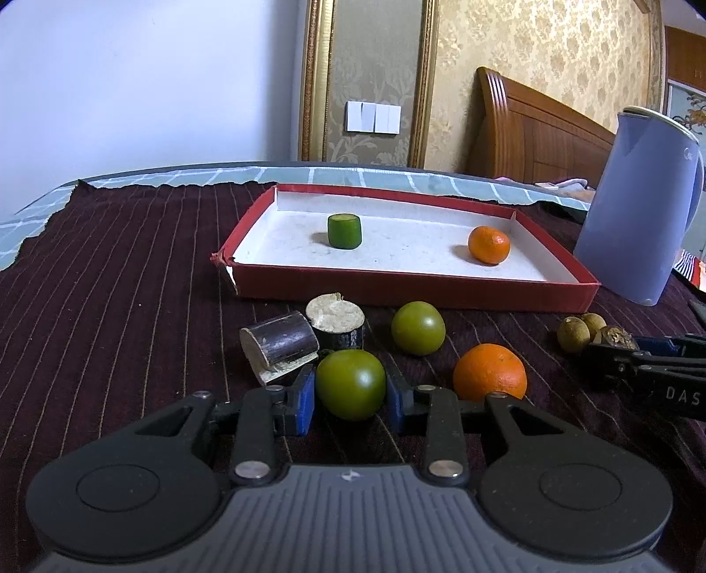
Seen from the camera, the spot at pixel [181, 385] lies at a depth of seventeen centimetres.
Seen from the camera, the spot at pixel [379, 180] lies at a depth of fifty-six centimetres.
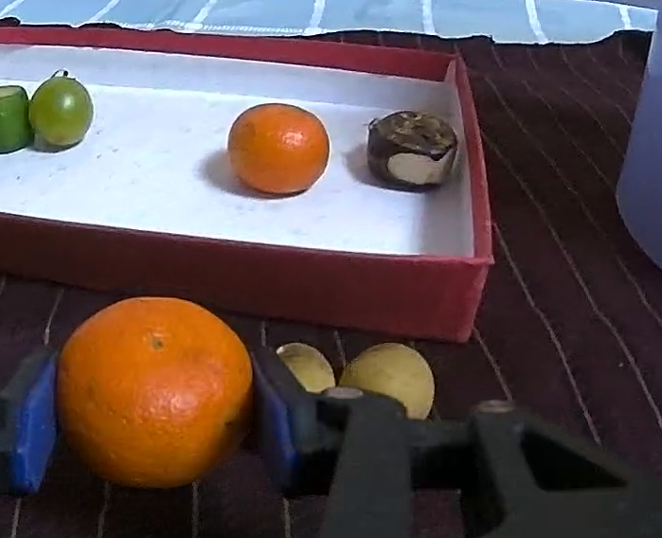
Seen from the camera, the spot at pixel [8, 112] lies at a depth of thirty-one centimetres.
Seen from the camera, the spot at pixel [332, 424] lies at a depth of ten centimetres.
